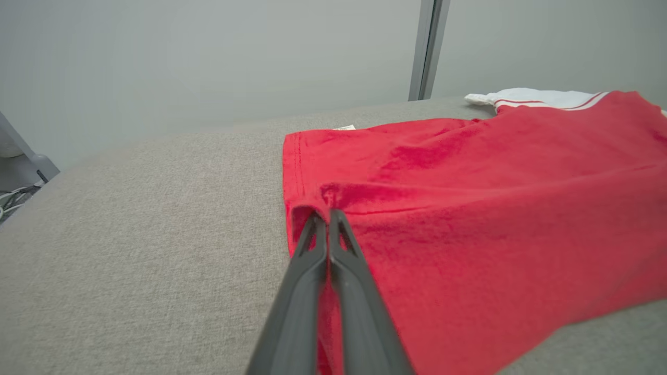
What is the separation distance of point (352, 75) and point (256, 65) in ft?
0.722

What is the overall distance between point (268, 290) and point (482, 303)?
0.121m

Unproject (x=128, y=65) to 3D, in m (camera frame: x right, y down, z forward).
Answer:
(-0.430, -0.279, 0.517)

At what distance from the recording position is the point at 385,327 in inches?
2.28

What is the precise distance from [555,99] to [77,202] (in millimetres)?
566

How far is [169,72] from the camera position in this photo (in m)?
0.538

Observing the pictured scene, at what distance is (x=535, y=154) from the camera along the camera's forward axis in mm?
227

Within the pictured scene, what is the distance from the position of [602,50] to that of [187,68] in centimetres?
104.0

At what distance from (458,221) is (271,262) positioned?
125 millimetres

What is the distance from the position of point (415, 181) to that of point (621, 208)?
0.138m

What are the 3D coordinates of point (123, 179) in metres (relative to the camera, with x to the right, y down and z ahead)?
(-0.223, -0.020, 0.264)

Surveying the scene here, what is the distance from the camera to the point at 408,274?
151 millimetres

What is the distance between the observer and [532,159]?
0.734ft

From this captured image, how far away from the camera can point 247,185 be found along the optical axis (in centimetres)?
23.2

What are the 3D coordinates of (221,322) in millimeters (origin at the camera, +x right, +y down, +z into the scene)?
(-63, 69, 142)

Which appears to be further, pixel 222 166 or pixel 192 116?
pixel 192 116

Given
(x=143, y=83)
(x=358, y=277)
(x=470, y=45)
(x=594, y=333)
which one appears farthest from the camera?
(x=470, y=45)

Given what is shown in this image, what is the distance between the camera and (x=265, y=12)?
0.498m

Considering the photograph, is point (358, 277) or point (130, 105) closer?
point (358, 277)

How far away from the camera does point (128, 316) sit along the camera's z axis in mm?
147

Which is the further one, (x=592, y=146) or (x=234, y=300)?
(x=592, y=146)

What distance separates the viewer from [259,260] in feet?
0.555

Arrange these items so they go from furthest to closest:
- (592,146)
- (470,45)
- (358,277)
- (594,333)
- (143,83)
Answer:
(470,45) > (143,83) > (592,146) > (594,333) > (358,277)
